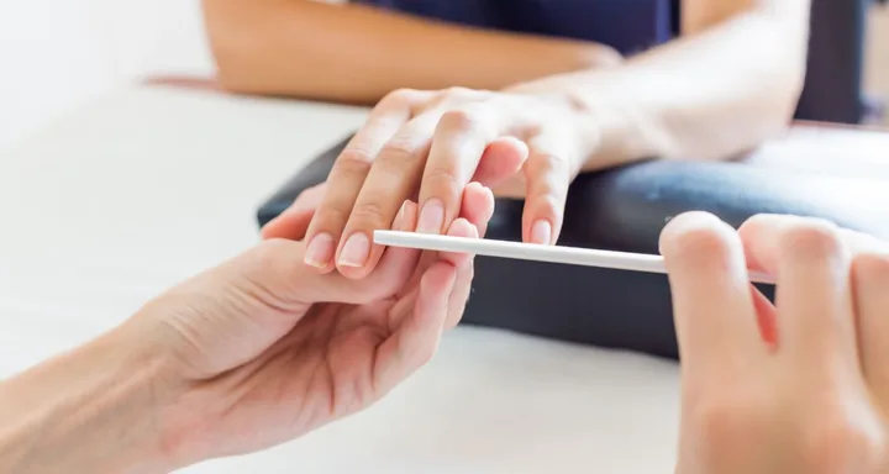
Operator: Need depth of the nail file at pixel (530, 253) from the camera. (Unit: cm) Digits only.
Robot: 52.7
